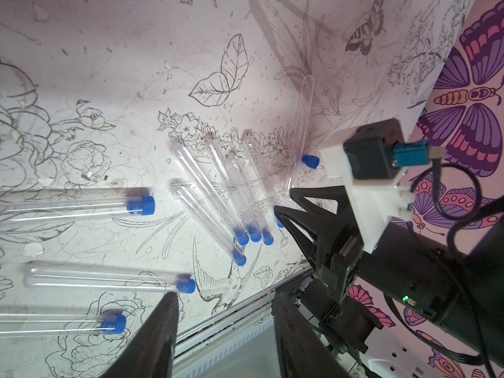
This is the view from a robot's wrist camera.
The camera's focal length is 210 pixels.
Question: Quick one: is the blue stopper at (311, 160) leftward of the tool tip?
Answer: no

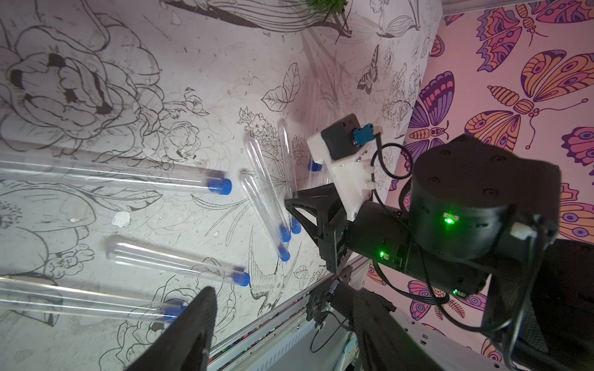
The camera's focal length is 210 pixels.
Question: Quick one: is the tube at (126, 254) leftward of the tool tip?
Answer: yes

